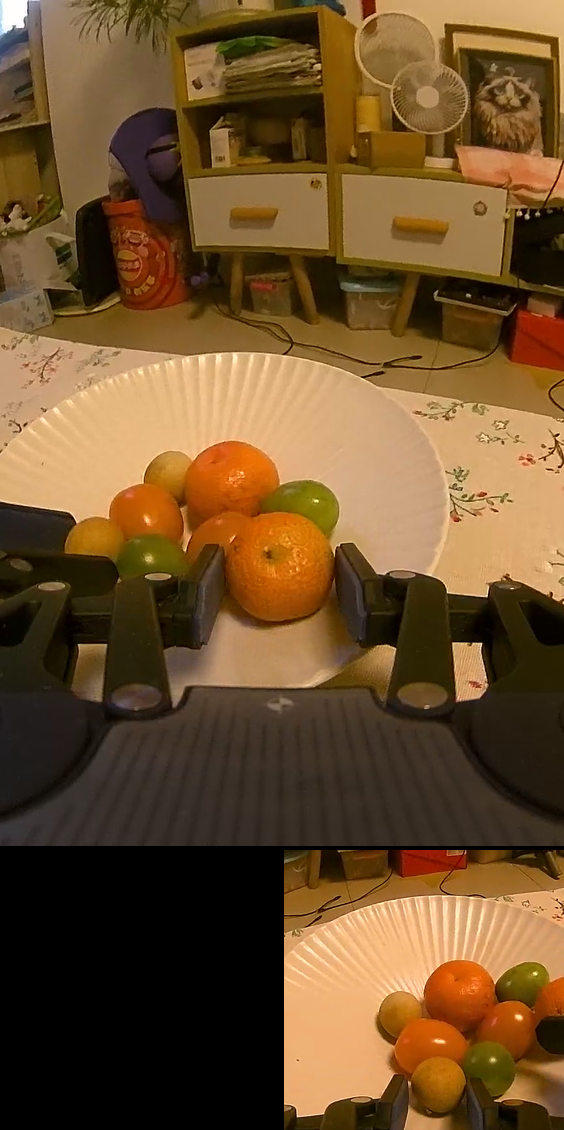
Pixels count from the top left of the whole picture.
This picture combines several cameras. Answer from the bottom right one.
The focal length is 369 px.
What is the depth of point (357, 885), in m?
1.066
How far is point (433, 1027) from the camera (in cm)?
18.4
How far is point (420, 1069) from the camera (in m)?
0.164
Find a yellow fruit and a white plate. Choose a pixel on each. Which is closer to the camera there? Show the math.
Yellow fruit: at (438, 1084), depth ≈ 15.9 cm
White plate: at (330, 980), depth ≈ 21.6 cm
Compare the depths: 15.9 < 21.6
Closer to the camera: yellow fruit
